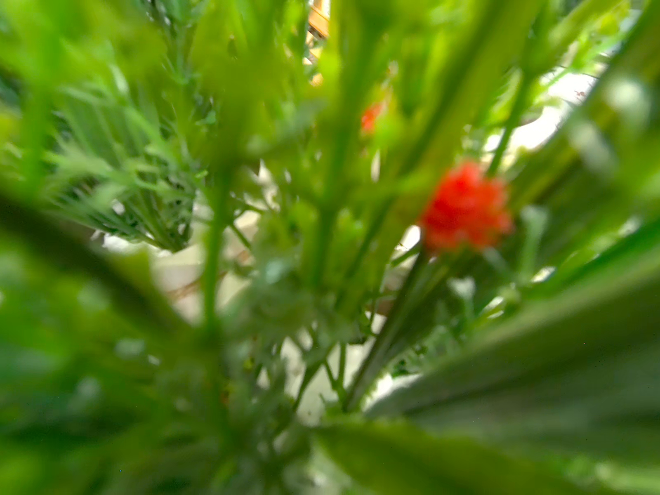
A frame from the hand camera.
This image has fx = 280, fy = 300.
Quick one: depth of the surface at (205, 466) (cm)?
8.1 cm
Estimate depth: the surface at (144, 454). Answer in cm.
9.5 cm
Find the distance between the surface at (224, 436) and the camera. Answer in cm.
11.2 cm
